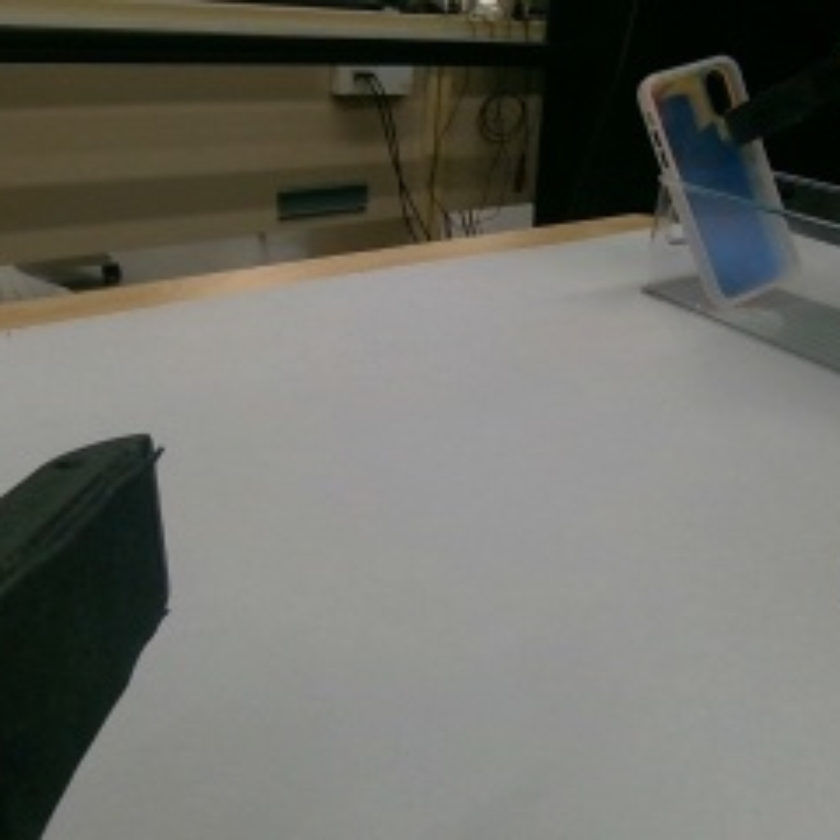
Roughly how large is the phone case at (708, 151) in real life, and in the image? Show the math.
Actual size ≈ 14.8 cm
Edge pixels: (683, 68), (753, 295)
Size in the image = √((753 - 683)² + (295 - 68)²) = 238 px
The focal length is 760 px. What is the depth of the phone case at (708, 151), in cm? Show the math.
Distance from the camera = focal length × actual size / size in the image = 760 × 14.8 / 238 = 47.3 cm
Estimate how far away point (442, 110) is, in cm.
165.1
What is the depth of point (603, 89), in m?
1.285
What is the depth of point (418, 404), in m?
0.341
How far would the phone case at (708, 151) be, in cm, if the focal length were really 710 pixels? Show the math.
Distance from the camera = focal length × actual size / size in the image = 710 × 14.8 / 238 = 44.2 cm
